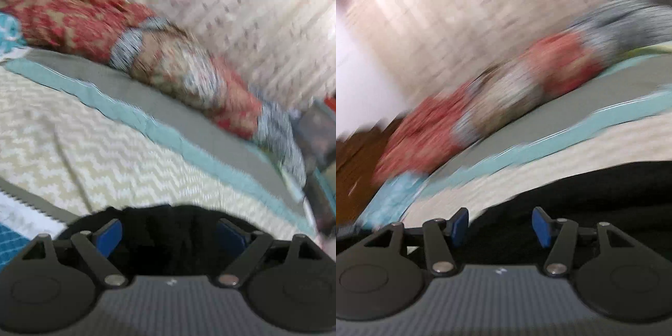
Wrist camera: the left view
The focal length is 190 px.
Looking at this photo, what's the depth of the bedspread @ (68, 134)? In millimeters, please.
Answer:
298
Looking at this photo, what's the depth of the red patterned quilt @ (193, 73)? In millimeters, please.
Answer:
608
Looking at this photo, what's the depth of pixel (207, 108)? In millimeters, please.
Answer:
674
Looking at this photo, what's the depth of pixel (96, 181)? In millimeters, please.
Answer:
276
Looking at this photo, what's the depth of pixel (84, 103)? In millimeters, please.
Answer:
388
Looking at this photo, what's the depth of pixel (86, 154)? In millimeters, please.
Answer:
298
